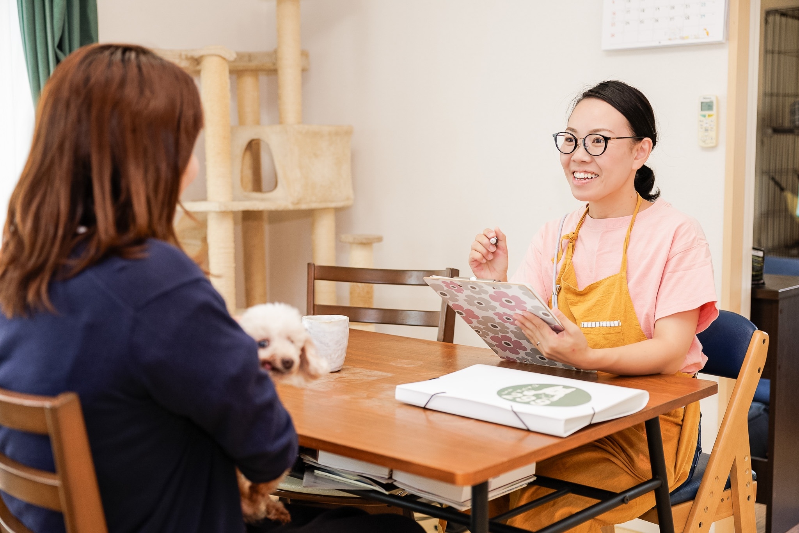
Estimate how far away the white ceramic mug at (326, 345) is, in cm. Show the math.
Endpoints: (330, 314), (330, 371)
Real size ≈ 10.2 cm
Size in pixels = 371 - 314 = 57 px
Focal length ≈ 770 px
Depth = focal length × real size / size in pixels = 770 × 10.2 / 57 = 137.8 cm
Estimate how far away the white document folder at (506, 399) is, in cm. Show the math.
Endpoints: (405, 383), (619, 417)
Real size ≈ 31.0 cm
Size in pixels = √((619 - 405)² + (417 - 383)²) = 217 px
Depth = focal length × real size / size in pixels = 770 × 31.0 / 217 = 110.0 cm
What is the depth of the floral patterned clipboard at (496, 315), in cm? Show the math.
Endpoints: (424, 278), (574, 368)
Real size ≈ 30.6 cm
Size in pixels = √((574 - 424)² + (368 - 278)²) = 175 px
Depth = focal length × real size / size in pixels = 770 × 30.6 / 175 = 134.6 cm
